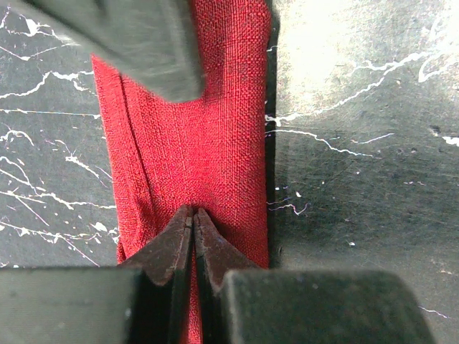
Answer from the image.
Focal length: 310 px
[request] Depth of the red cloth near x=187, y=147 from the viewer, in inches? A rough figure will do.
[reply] Approximately 5 inches.
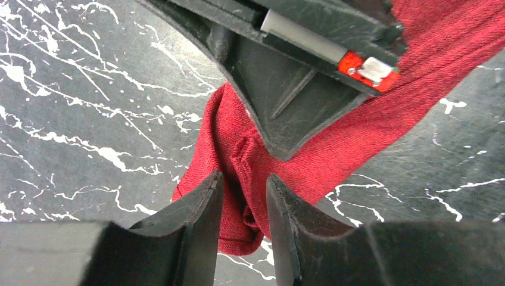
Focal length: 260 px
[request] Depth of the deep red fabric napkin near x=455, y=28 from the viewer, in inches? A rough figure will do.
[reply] Approximately 4 inches.
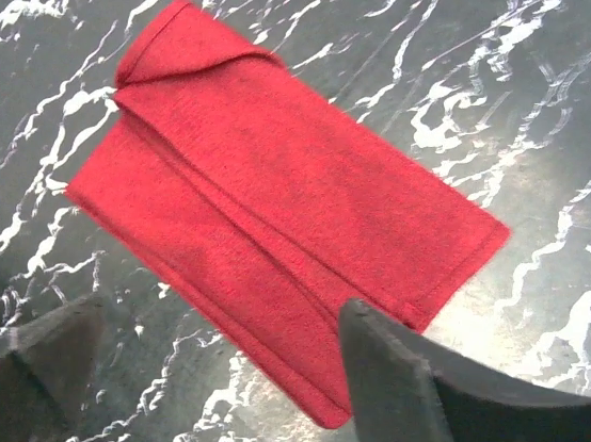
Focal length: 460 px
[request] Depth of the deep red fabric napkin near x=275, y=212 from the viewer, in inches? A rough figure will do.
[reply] Approximately 12 inches.
